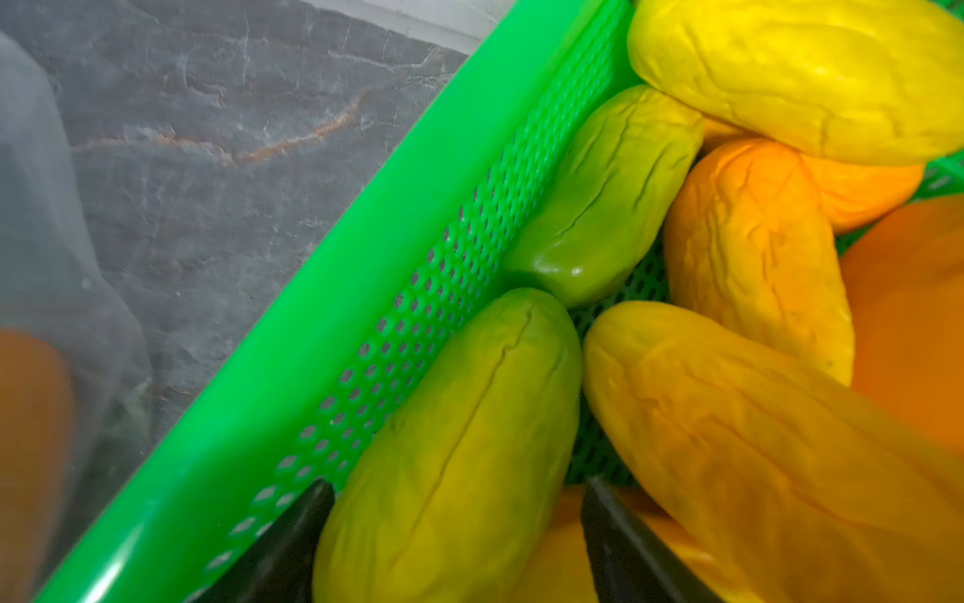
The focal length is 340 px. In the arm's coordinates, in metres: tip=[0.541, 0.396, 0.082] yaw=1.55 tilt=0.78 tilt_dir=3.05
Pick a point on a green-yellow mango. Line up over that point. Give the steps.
Green-yellow mango: at (460, 418)
Spot straight below the gripper: (467, 494)
Error right in the picture ≈ -0.003 m
Error up in the picture ≈ 0.019 m
Picture right, in the arm's axes = (cos(yaw), sin(yaw)) = (cos(1.55), sin(1.55)) = (0.021, 1.000)
Picture up, in the arm's axes = (-sin(yaw), cos(yaw)) = (-1.000, 0.021)
Move = error right · picture right + error up · picture up = -0.003 · (0.021, 1.000) + 0.019 · (-1.000, 0.021) = (-0.019, -0.003) m
Target = tip + move = (0.541, 0.396) + (-0.019, -0.003) = (0.522, 0.393) m
Length of the move = √((-0.019)² + (-0.003)²) = 0.019 m
Already lined up (within 0.02 m)? 0.019 < 0.02, so yes
